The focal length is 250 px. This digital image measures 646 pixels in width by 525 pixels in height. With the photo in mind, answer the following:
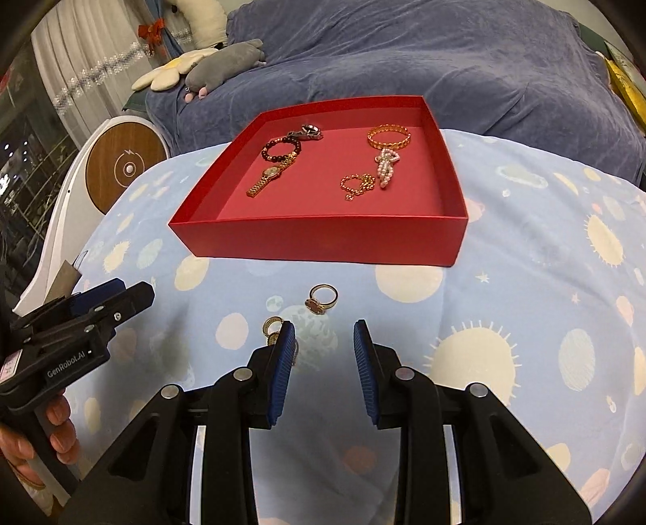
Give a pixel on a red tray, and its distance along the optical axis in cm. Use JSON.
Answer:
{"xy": [323, 242], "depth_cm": 17.3}

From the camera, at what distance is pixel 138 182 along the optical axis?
445 millimetres

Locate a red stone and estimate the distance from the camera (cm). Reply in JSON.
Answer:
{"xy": [314, 306], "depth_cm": 17.0}

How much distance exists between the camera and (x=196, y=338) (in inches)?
6.98

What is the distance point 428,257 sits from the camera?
162mm

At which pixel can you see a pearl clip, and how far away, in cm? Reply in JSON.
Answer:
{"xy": [386, 166], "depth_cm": 22.6}

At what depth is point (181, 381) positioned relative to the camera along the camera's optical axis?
157 mm

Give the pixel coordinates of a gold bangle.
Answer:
(389, 137)

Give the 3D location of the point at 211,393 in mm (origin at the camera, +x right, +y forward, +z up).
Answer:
(-35, 64, -41)

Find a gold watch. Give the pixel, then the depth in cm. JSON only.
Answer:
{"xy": [267, 178], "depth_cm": 27.5}

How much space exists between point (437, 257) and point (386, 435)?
121 mm

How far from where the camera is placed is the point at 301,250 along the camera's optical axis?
0.615ft

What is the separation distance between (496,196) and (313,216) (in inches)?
7.00

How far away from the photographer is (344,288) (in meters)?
0.177

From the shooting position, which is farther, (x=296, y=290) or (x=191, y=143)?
(x=191, y=143)

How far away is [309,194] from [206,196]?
0.363 ft

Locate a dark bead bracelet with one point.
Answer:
(281,148)

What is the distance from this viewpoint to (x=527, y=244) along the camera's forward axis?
0.156 metres

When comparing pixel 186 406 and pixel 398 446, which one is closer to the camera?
pixel 186 406

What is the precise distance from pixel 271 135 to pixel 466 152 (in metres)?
0.282

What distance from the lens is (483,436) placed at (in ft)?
0.142

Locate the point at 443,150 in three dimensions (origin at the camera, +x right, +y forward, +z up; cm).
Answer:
(10.3, 18.0, 9.6)
